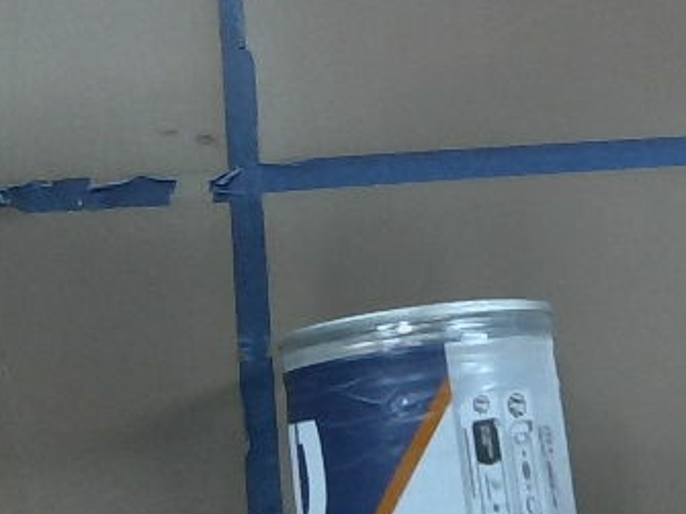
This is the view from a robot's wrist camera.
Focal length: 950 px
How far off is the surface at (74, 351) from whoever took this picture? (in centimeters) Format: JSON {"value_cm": 29.3}
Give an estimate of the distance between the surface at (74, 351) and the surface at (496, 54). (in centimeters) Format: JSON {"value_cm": 16.2}
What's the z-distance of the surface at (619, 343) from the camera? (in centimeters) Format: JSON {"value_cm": 29.3}
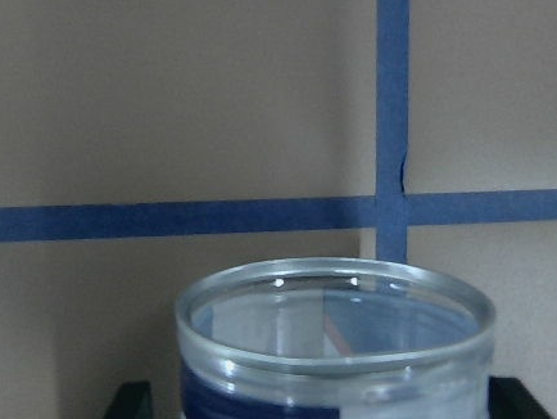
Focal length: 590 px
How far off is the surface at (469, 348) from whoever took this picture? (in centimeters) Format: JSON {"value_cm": 16.9}
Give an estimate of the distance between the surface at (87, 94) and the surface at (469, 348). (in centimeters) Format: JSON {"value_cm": 12.9}
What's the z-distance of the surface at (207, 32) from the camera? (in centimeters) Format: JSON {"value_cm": 16.8}
